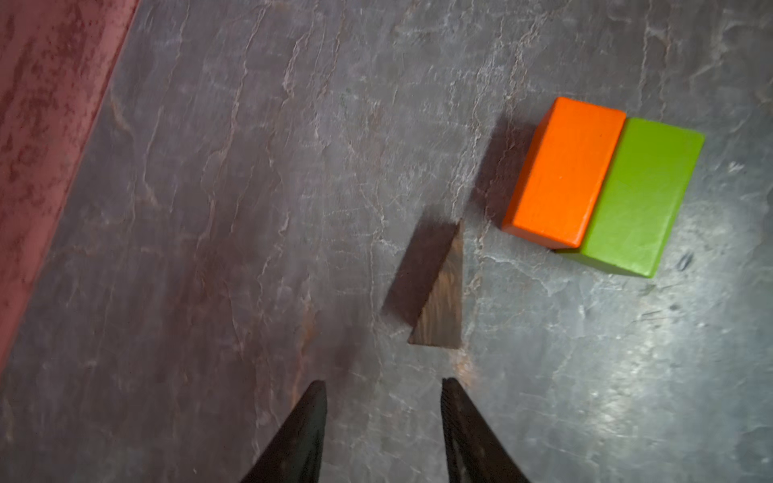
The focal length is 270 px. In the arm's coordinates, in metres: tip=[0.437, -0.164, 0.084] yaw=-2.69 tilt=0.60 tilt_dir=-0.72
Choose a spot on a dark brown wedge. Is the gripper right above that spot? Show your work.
Dark brown wedge: pixel (441, 300)
Where the gripper would land: (413, 338)
Gap right in the image: about 0.018 m
Gap up in the image: about 0.025 m
Image right, in the arm's axes = (cos(yaw), sin(yaw)) = (cos(-2.69), sin(-2.69)) = (-0.900, -0.436)
Image up, in the arm's axes = (-sin(yaw), cos(yaw)) = (0.436, -0.900)
Move = gap right * image right + gap up * image up = 0.018 * (-0.900, -0.436) + 0.025 * (0.436, -0.900) = (-0.005, -0.030) m
Goal = tip + move = (0.437, -0.164) + (-0.005, -0.030) = (0.432, -0.194) m
Length of the move = sqrt((-0.005)^2 + (-0.030)^2) = 0.030 m
Lined up (within 0.02 m)? 0.030 >= 0.02, so no
